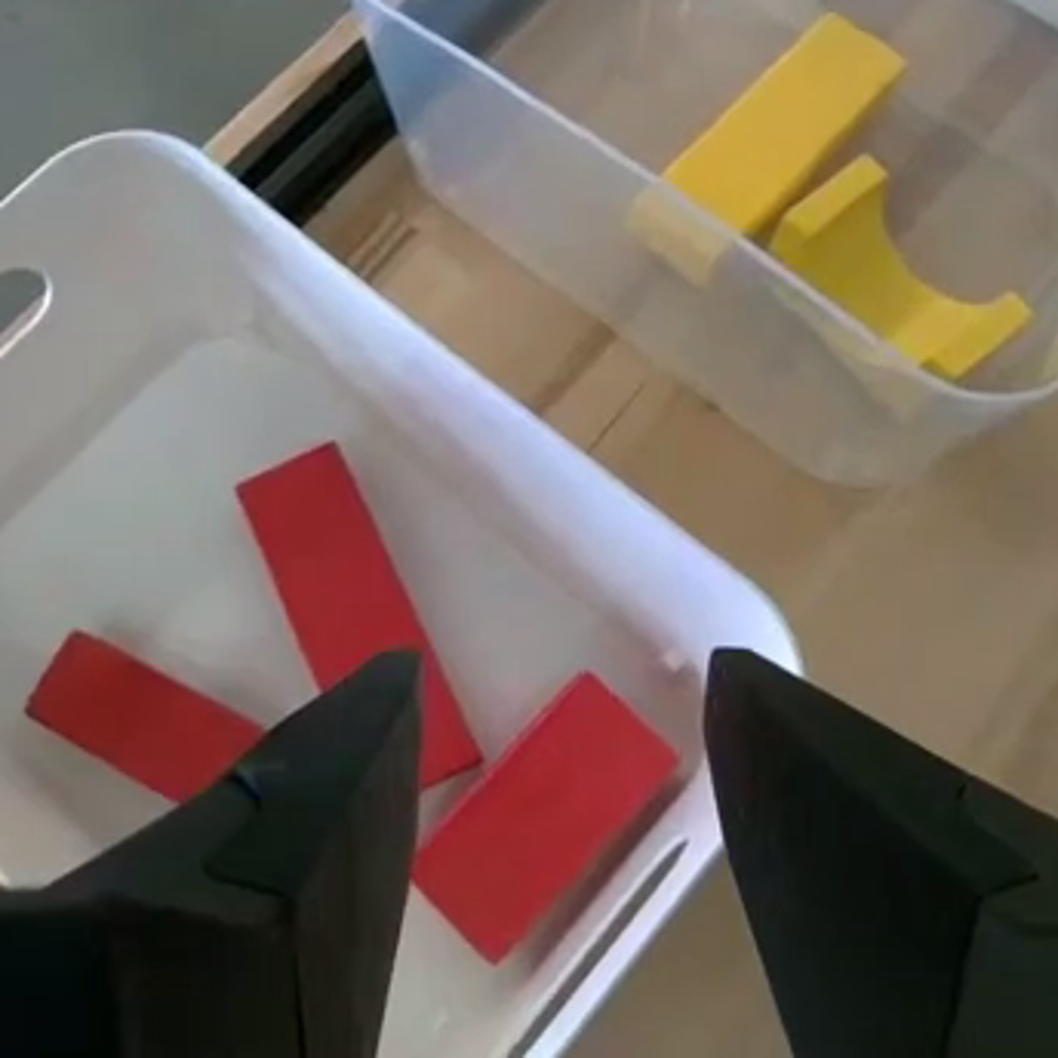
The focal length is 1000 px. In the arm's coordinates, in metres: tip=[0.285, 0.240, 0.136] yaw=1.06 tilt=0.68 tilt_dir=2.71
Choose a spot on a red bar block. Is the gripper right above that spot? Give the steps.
Red bar block: at (561, 795)
Where the gripper would land: (571, 783)
Error right in the image ≈ -0.002 m
Error up in the image ≈ -0.002 m
Image right, in the arm's axes = (cos(yaw), sin(yaw)) = (cos(1.06), sin(1.06)) = (0.489, 0.872)
Image up, in the arm's axes = (-sin(yaw), cos(yaw)) = (-0.872, 0.489)
Move = error right · image right + error up · image up = -0.002 · (0.489, 0.872) + (-0.002) · (-0.872, 0.489) = (0.001, -0.003) m
New position = tip + move = (0.285, 0.240) + (0.001, -0.003) = (0.286, 0.237) m
Length of the move = √(0.001² + (-0.003)²) = 0.003 m
Lined up (within 0.02 m)? 0.003 < 0.02, so yes
